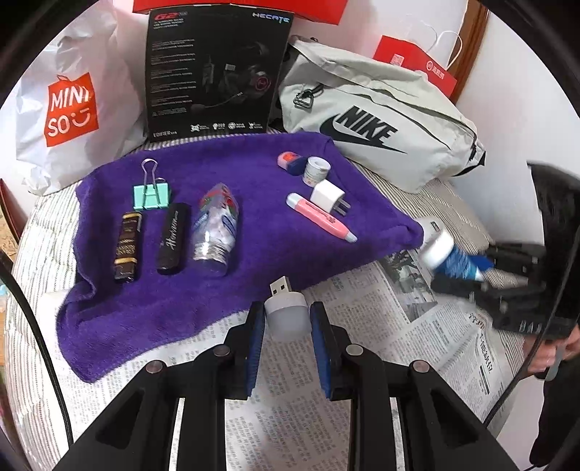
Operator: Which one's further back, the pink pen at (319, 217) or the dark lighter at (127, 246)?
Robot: pink pen
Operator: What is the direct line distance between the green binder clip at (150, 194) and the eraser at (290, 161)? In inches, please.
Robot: 7.0
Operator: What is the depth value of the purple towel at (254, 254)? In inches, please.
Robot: 8.0
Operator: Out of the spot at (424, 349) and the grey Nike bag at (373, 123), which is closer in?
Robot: spot at (424, 349)
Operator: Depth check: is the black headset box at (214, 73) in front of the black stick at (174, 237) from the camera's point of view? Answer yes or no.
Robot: No
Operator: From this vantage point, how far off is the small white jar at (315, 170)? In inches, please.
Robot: 10.4
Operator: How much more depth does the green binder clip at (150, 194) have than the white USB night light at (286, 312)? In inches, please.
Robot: 3.5
